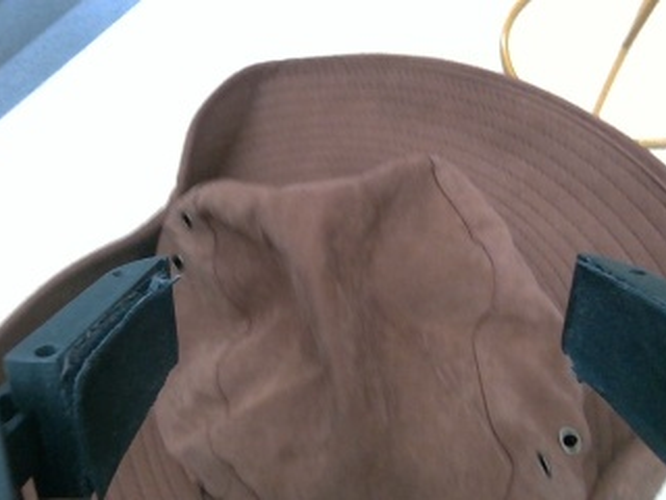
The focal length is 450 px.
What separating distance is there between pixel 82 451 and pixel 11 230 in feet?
1.019

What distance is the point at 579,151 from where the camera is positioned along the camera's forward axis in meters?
0.238

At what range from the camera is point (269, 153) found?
0.921 ft

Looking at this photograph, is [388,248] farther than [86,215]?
No

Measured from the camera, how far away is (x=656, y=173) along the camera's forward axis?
0.218m

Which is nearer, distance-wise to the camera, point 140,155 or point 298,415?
point 298,415

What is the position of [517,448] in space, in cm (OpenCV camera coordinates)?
(6.2, 6.7, 15.4)

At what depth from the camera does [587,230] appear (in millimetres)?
235

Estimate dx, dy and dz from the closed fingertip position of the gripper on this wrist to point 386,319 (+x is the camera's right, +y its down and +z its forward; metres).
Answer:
(0.012, 0.017, 0.046)

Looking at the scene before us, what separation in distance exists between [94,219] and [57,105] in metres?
0.116

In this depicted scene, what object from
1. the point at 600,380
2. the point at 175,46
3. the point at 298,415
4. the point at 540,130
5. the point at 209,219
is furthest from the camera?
the point at 175,46

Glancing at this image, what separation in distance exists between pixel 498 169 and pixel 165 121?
0.760 feet

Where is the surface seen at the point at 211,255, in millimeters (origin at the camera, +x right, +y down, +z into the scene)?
(-50, 2, 183)

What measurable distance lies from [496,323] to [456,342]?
0.017 meters

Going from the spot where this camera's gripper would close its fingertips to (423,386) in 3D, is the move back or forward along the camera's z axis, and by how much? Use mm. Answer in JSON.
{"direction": "forward", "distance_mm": 43}

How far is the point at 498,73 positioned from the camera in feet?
0.828

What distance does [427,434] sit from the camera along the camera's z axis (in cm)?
15.1

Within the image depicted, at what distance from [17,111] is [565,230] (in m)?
0.398

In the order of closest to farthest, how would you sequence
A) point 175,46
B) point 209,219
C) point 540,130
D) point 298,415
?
point 298,415
point 209,219
point 540,130
point 175,46

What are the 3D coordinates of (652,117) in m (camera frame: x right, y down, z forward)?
(0.199, -0.083, 0.286)

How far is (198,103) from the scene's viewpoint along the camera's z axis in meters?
0.330

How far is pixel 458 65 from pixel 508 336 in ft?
0.540

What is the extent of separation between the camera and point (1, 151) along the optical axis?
333 mm

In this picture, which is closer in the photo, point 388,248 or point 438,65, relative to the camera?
point 388,248

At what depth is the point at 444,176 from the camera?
0.596 feet

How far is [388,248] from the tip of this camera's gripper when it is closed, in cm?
5.5

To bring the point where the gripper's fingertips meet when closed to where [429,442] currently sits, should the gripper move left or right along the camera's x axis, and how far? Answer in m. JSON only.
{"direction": "right", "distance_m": 0.025}
